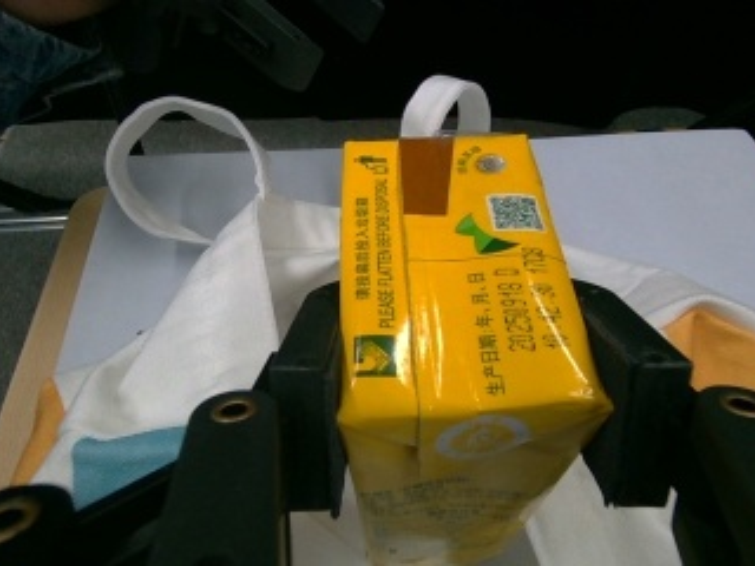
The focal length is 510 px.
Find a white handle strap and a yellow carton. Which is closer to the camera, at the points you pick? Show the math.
White handle strap: pixel (208, 114), depth ≈ 24.8 cm
Yellow carton: pixel (477, 406), depth ≈ 6.7 cm
Comparison: 6.7 < 24.8
Closer to the camera: yellow carton
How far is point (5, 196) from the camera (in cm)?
113.4
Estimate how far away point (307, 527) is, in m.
0.201
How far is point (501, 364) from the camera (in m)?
0.070
